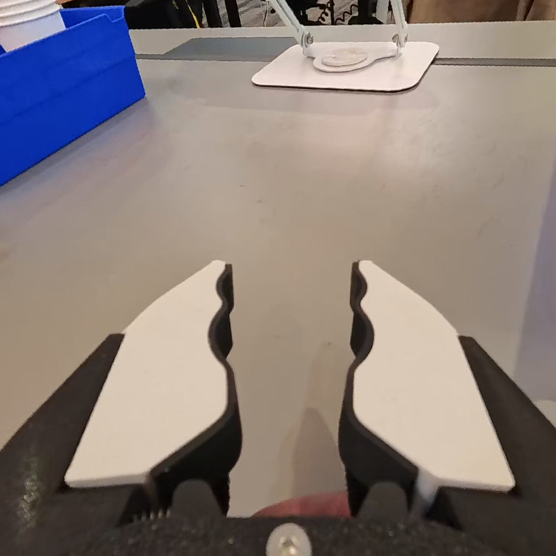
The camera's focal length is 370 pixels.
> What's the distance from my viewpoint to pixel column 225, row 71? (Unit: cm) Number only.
58.0
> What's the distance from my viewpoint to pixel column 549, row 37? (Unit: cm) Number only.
48.4
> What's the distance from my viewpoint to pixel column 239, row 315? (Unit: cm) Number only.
23.7
